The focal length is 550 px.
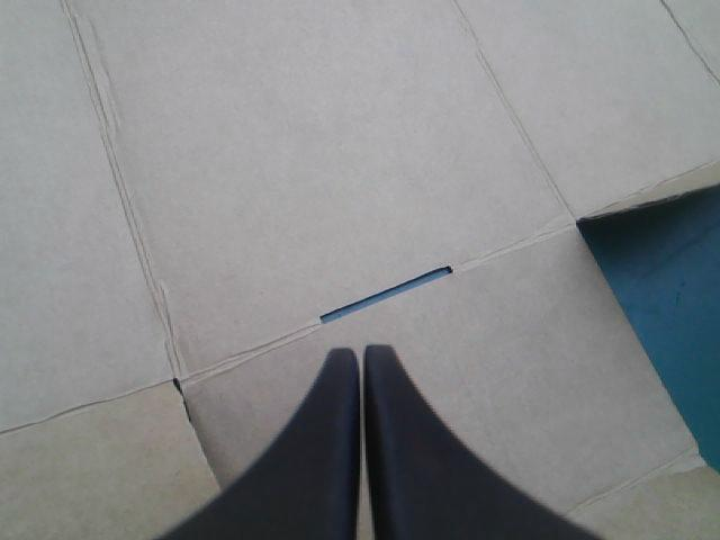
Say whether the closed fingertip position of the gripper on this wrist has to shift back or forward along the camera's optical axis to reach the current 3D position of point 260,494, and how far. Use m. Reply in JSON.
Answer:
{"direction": "back", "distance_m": 0.053}

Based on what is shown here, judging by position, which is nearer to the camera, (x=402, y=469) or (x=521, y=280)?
(x=402, y=469)

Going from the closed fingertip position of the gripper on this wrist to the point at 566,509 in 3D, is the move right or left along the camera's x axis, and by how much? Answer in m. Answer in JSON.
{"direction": "right", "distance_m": 0.081}

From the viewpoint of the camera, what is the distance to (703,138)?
27.3 cm

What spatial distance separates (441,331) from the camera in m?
0.234

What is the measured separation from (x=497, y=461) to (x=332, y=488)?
177 mm

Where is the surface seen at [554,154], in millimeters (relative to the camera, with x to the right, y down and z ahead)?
(94, -42, 266)

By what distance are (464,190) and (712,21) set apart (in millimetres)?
171

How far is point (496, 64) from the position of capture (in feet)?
0.923

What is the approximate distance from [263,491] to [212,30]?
258 millimetres

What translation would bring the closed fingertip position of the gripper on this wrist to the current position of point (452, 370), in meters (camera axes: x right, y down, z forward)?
(0.038, 0.021, 0.109)

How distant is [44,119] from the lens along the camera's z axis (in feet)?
0.846

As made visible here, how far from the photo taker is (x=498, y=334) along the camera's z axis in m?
0.235

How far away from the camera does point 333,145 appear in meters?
0.267

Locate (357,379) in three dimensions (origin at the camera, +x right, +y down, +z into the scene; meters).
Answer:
(0.000, 0.025, 0.100)

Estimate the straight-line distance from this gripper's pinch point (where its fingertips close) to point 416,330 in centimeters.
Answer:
11.7

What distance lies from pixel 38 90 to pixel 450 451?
26.6 centimetres

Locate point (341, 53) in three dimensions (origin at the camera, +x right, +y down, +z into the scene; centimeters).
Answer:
(-0.7, -9.7, 28.6)

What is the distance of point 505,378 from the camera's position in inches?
9.04

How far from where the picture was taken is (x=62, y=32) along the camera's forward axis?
27.3 cm

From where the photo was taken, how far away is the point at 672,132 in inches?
10.74

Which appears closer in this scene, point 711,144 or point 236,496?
point 236,496

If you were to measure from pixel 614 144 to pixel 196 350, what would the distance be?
21.9 centimetres

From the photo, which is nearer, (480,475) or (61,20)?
(480,475)

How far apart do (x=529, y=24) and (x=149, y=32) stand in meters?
0.192
